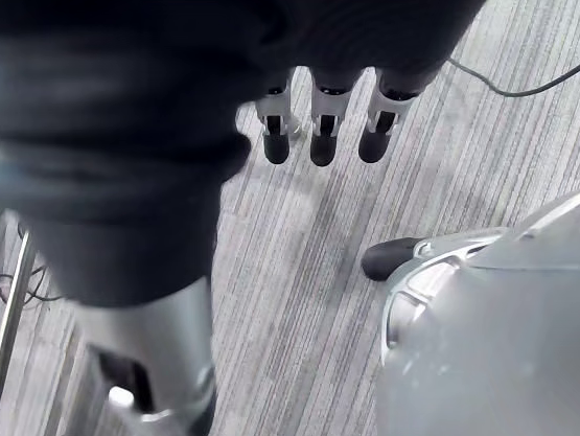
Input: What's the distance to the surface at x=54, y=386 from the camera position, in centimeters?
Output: Its depth is about 80.1cm.
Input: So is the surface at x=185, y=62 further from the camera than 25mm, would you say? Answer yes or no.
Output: yes
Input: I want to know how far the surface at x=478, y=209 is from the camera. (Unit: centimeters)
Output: I'd say 54.6cm.
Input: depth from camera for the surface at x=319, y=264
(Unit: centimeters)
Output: It's 63.2cm away.
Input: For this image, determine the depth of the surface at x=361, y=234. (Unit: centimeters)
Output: 60.8cm from the camera.
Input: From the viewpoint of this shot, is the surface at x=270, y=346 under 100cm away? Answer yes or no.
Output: yes
